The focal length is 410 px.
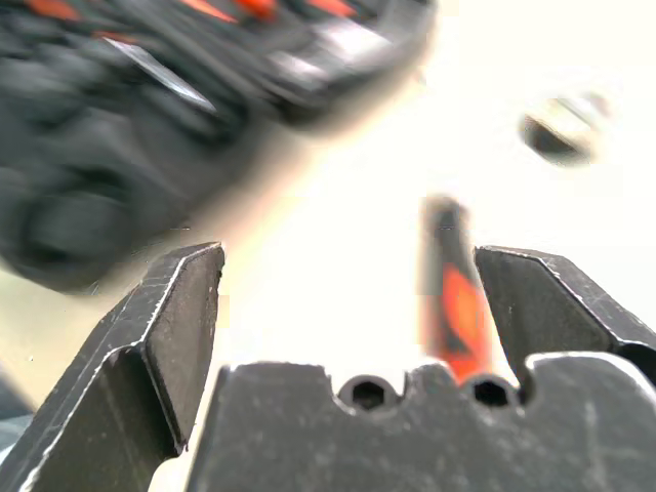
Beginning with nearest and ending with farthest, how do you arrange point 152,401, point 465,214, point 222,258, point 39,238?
point 152,401
point 222,258
point 39,238
point 465,214

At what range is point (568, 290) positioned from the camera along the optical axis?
0.225 feet

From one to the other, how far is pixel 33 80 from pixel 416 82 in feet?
0.732

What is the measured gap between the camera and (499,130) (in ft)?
0.780

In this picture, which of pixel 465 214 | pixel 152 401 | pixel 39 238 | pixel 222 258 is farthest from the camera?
pixel 465 214

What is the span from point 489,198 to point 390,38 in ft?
0.373

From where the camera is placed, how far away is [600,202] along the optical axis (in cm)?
21.3

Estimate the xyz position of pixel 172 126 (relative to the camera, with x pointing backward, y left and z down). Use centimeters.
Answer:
(-22.4, 8.4, -6.5)

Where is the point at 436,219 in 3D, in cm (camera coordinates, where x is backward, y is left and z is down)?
(-20.9, -5.7, -1.2)

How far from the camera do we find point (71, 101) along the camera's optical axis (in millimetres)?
228

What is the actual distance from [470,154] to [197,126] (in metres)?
0.153

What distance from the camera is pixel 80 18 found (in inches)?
9.94

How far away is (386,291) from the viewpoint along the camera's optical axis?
19.3 centimetres

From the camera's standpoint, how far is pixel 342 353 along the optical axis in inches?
7.03

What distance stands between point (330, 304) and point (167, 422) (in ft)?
0.413

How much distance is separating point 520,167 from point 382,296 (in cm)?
11.0

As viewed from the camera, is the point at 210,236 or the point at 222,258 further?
the point at 210,236

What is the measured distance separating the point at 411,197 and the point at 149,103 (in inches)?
6.13

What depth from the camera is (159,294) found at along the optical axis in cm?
6.8

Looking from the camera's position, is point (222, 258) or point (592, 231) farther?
point (592, 231)

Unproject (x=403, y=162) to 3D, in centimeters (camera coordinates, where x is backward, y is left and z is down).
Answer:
(-22.8, -4.4, -4.5)

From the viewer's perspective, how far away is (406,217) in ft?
0.692

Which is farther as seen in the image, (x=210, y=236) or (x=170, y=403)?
(x=210, y=236)
